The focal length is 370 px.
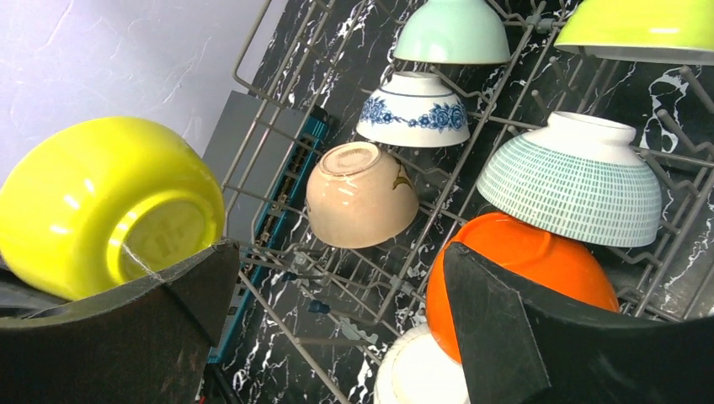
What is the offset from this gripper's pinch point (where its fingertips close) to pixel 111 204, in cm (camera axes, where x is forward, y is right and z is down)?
(2.0, -10.7, -1.8)

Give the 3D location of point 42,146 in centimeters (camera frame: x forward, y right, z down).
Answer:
(17.3, -15.1, -2.9)

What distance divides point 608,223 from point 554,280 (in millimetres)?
44

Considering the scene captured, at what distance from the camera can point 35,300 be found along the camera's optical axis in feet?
0.630

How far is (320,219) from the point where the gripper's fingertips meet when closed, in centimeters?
19.6

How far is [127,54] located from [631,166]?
0.771 meters

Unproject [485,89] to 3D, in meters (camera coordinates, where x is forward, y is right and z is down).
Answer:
(0.418, 0.147, -0.134)

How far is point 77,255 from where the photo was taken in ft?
0.548

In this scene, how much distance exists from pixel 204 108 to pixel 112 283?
66.4 cm

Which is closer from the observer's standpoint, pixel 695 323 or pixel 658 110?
pixel 695 323

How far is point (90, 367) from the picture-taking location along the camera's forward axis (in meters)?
0.066

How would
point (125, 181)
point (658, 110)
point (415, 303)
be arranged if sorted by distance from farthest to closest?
point (415, 303) > point (658, 110) > point (125, 181)

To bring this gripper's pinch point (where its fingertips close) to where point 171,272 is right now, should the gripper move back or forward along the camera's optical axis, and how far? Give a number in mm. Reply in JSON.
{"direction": "back", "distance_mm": 44}

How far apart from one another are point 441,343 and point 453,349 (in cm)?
1.0

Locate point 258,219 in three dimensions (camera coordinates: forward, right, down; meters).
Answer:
(0.575, -0.157, 0.021)

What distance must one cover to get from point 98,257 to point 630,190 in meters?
0.277

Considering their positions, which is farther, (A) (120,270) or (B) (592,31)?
(B) (592,31)

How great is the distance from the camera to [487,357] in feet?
0.329

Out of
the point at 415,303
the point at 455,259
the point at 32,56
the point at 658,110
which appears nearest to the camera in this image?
the point at 455,259

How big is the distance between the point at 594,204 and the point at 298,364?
428mm

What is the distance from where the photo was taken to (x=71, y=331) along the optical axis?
62 millimetres

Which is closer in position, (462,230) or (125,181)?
(125,181)

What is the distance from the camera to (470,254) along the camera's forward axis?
0.407ft

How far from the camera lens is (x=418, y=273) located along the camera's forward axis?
16.31 inches

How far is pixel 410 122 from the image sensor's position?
1.089 feet

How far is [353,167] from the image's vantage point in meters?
0.336

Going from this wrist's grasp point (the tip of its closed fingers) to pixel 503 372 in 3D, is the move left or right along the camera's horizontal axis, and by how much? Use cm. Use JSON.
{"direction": "right", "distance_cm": 4.4}
